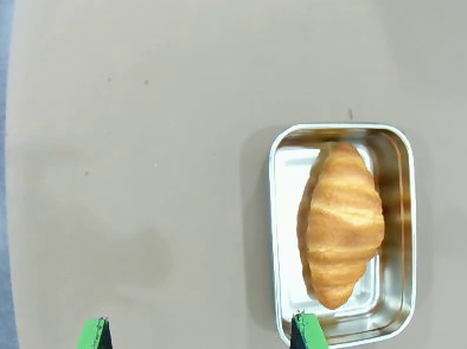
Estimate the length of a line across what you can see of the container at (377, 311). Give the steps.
Actual span ≈ 19.7 cm
Opposite edges: (339, 124), (347, 345)
Apparent span = √((347 − 339)² + (345 − 124)²) = 221 px
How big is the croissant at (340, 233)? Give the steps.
Actual span ≈ 14.5 cm
Opposite edges: (340, 143), (340, 305)
Apparent span = 305 − 143 = 162 px
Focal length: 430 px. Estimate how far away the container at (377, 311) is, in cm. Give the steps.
Distance = focal length × actual span / apparent span = 430 × 19.7 / 221 = 38.3 cm
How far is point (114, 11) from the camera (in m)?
0.350
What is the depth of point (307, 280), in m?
0.383
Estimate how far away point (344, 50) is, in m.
0.380
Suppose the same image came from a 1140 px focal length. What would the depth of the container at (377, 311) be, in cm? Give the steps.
Distance = focal length × actual span / apparent span = 1140 × 19.7 / 221 = 101.6 cm
